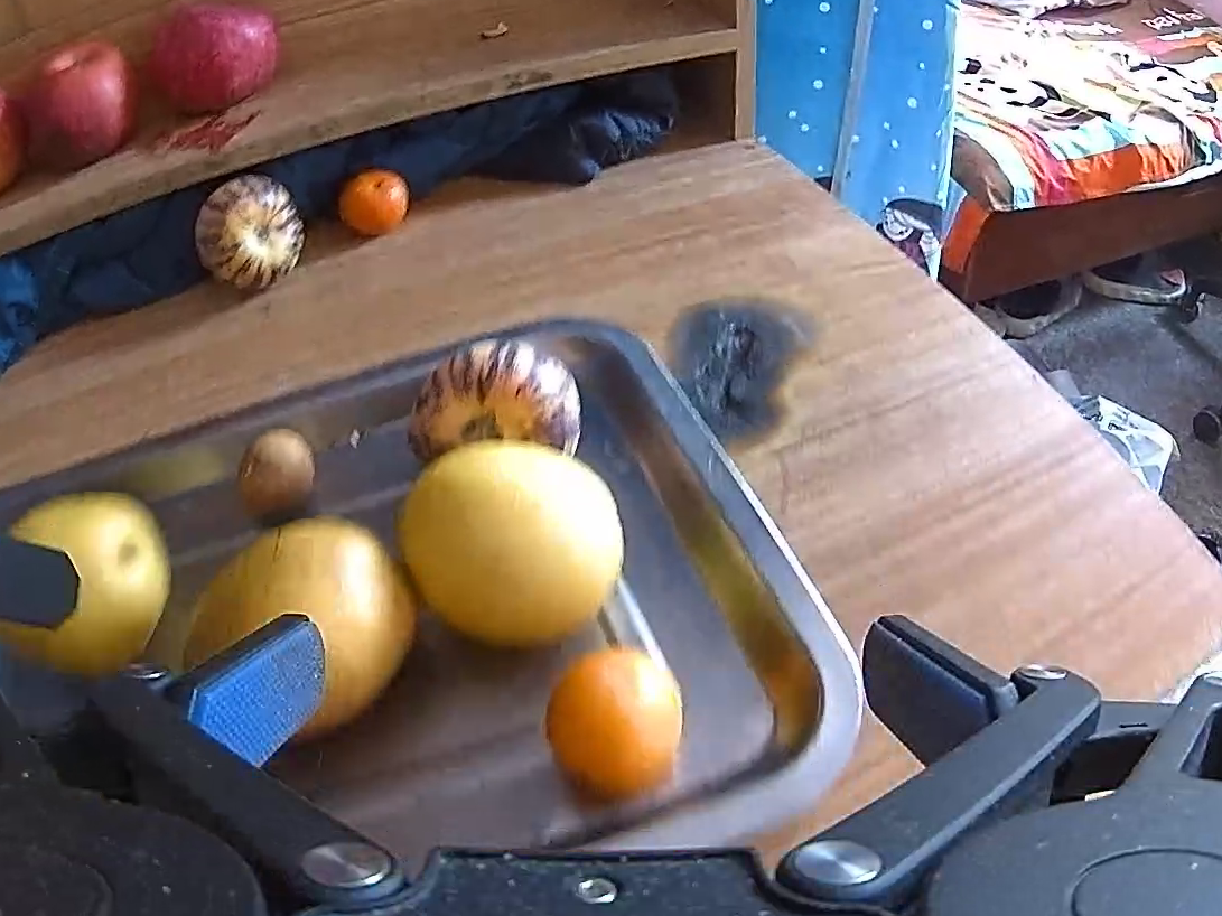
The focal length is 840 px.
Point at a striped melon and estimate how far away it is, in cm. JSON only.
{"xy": [495, 395], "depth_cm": 24.5}
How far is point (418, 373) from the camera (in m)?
0.303
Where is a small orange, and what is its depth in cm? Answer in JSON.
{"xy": [613, 720], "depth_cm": 18.6}
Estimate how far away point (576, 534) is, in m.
0.210
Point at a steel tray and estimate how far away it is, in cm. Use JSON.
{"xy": [764, 547], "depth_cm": 23.6}
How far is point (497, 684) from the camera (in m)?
0.223
